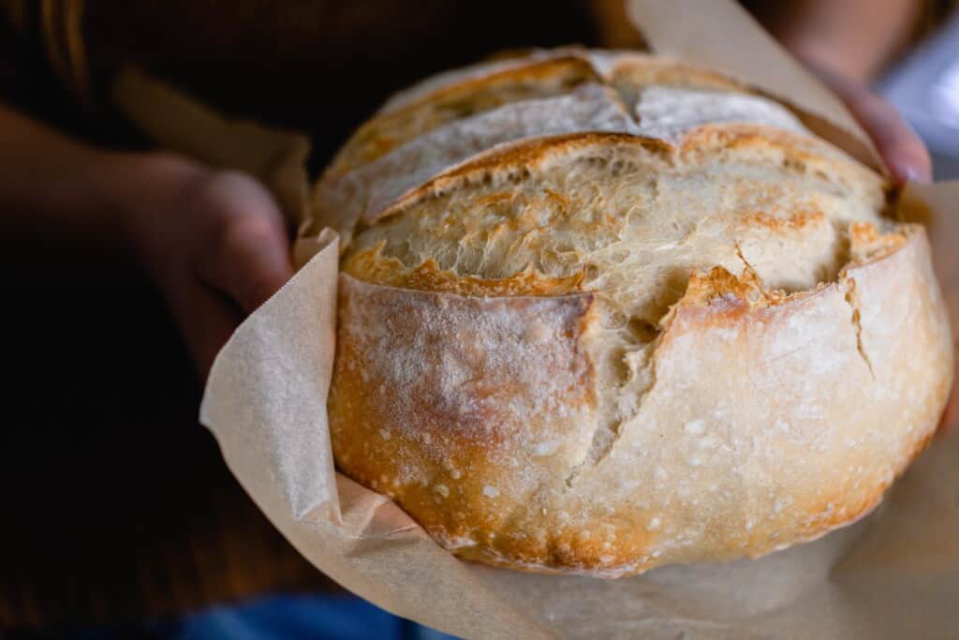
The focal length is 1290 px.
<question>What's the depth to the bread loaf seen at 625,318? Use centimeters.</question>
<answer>44.4 centimeters or so.</answer>
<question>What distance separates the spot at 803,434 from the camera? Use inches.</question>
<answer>About 17.5 inches.</answer>
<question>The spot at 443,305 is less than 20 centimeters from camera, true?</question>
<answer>no</answer>
